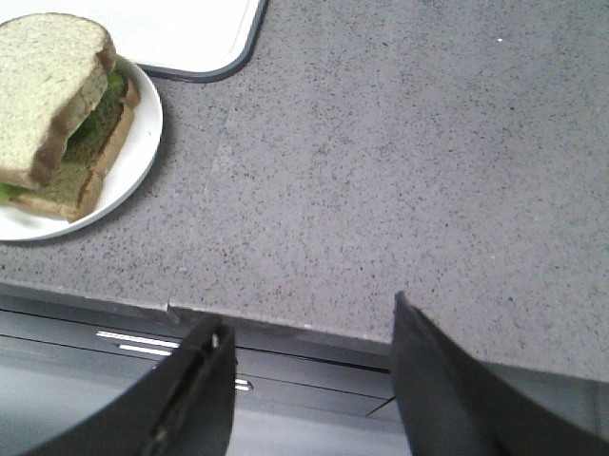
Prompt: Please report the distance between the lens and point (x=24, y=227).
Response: about 33.8 centimetres

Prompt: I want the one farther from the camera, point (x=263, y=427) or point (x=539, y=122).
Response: point (x=263, y=427)

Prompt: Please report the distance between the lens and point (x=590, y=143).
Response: about 38.3 centimetres

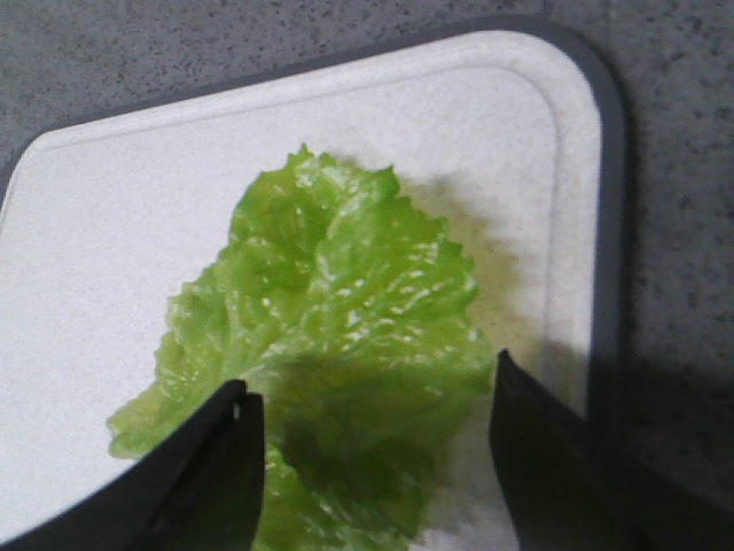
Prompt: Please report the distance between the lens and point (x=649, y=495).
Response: about 7.0 centimetres

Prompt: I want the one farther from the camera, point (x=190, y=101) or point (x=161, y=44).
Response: point (x=161, y=44)

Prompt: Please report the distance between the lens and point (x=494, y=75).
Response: about 15.5 centimetres

